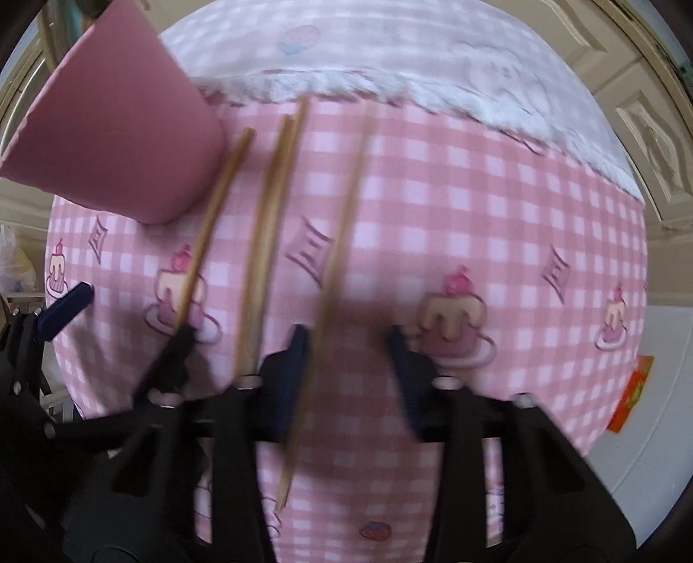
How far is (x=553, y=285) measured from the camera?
0.126 meters

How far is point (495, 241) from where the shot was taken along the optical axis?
127 mm

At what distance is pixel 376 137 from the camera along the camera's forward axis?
0.422ft

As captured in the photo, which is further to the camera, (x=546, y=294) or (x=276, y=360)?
(x=546, y=294)

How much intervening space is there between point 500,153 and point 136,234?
224mm

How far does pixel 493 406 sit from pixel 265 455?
12.3 cm

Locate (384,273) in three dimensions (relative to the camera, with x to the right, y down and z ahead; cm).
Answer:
(1.7, 0.3, 12.6)

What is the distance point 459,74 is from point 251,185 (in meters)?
0.146

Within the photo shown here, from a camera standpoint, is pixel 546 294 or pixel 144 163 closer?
pixel 144 163

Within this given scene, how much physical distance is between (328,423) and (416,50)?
0.230 m

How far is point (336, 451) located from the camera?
0.121 meters

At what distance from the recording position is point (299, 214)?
0.415 ft

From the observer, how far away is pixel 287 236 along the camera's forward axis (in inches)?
4.95

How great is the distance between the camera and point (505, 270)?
0.126 meters

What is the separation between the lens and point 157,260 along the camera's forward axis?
0.408ft

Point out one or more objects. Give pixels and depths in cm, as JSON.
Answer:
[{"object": "chopstick", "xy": [342, 225], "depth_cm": 12.6}]

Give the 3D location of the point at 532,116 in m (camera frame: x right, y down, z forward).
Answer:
(0.124, -0.101, 0.128)
